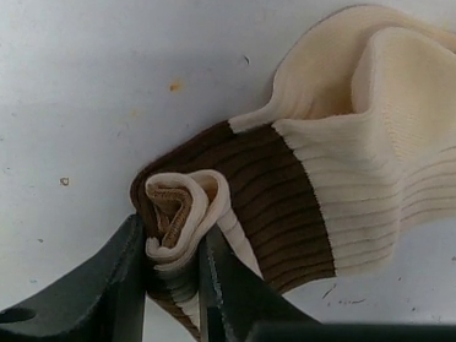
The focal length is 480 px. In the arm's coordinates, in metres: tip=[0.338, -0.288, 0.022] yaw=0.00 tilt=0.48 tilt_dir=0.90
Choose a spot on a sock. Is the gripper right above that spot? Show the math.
Sock: pixel (399, 124)
Where the gripper would land: (175, 228)
Gap right in the image: about 0.078 m
Gap up in the image: about 0.025 m
Image right, in the arm's axes = (cos(yaw), sin(yaw)) = (cos(0.00), sin(0.00)) = (1.000, 0.000)
Image up, in the arm's axes = (-sin(yaw), cos(yaw)) = (0.000, 1.000)
Move = gap right * image right + gap up * image up = 0.078 * (1.000, 0.000) + 0.025 * (0.000, 1.000) = (0.078, 0.025) m
Target = tip + move = (0.338, -0.288) + (0.078, 0.025) = (0.416, -0.263) m
Distance to move = sqrt(0.078^2 + 0.025^2) = 0.082 m
Lined up (within 0.02 m)? 0.082 >= 0.02, so no
